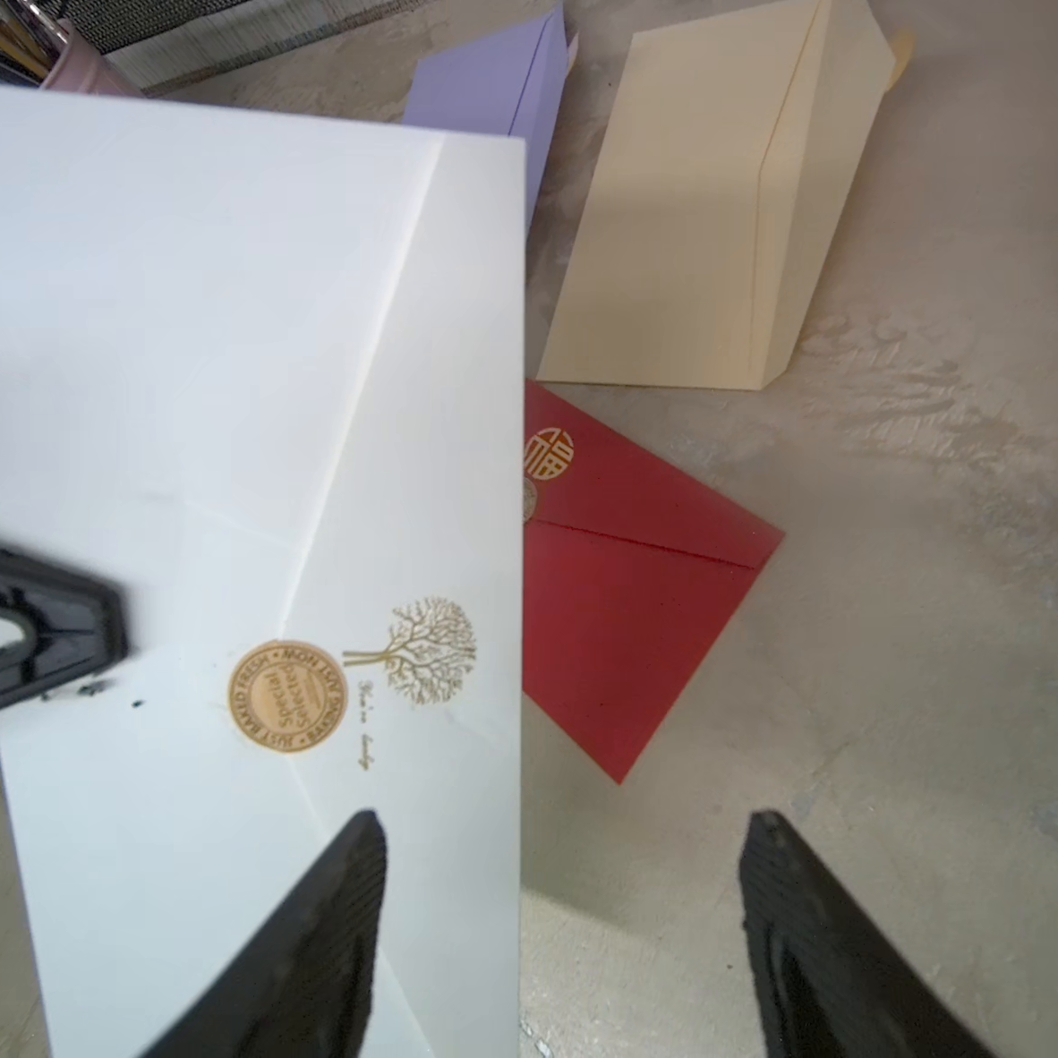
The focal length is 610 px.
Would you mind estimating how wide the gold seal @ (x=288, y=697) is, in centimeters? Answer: Side to side, the width of the gold seal @ (x=288, y=697) is about 2.7cm.
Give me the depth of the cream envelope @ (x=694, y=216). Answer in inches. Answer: In this image, the depth of the cream envelope @ (x=694, y=216) is roughly 12.1in.
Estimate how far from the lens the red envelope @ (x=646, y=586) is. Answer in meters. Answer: The red envelope @ (x=646, y=586) is at a depth of 0.252m.
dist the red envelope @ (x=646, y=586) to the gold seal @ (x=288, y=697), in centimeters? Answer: The straight-line distance between the red envelope @ (x=646, y=586) and the gold seal @ (x=288, y=697) is 14.6cm.
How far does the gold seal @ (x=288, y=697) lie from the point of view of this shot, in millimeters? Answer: In this image, the depth of the gold seal @ (x=288, y=697) is roughly 147mm.
